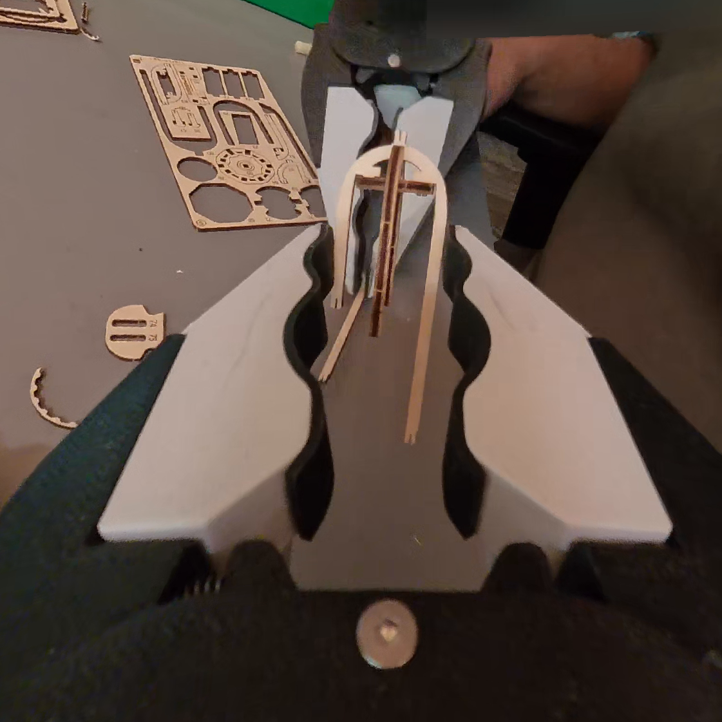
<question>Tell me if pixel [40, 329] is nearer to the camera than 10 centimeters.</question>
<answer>no</answer>
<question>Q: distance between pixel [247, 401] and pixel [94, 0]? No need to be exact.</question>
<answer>42 centimeters</answer>
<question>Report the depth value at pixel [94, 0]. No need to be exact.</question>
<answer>35 centimeters</answer>
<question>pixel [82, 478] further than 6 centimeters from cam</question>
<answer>yes</answer>
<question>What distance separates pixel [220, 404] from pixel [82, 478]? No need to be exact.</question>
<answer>2 centimeters</answer>
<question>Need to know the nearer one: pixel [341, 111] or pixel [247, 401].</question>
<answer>pixel [247, 401]</answer>
